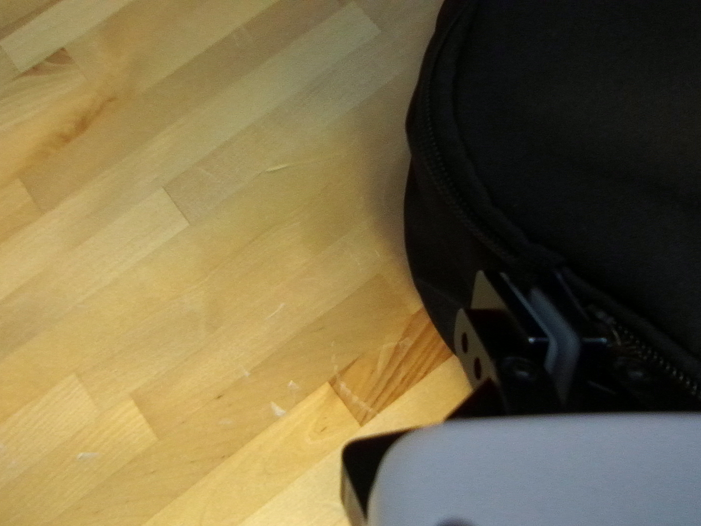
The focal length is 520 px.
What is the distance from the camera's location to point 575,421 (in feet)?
0.27

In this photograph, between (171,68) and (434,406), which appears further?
(171,68)

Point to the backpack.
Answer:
[617, 147]

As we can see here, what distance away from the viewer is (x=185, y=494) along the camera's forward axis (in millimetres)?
245

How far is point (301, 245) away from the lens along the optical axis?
0.905 feet

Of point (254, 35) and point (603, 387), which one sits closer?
point (603, 387)

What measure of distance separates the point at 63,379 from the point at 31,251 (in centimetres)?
7.5

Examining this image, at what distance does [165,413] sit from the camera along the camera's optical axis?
0.25 metres

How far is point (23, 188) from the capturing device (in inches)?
10.90

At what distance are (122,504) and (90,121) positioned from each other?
0.694 ft

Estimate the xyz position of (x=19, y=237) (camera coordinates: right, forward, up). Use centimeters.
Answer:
(-18.5, 27.1, 1.4)

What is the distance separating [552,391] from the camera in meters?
0.11

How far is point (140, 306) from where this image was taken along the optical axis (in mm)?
265

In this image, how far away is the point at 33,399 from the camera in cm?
25.1

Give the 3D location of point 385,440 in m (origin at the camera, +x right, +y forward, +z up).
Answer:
(0.007, 0.103, -0.036)

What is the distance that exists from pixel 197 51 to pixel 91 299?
0.519 ft

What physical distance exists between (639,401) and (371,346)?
0.16 m

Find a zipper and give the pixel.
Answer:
(677,373)

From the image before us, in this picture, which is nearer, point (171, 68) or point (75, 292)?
point (75, 292)
